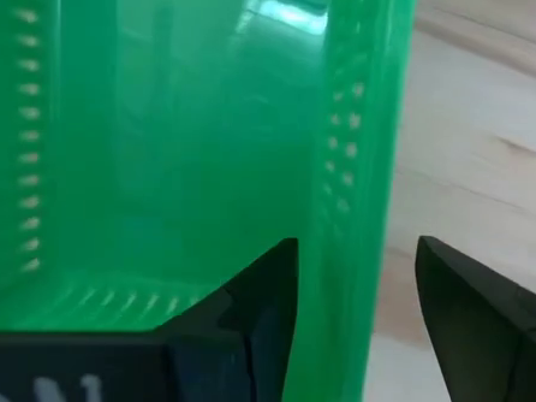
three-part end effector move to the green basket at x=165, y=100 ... 7 centimeters left, 4 centimeters up, 4 centimeters forward.
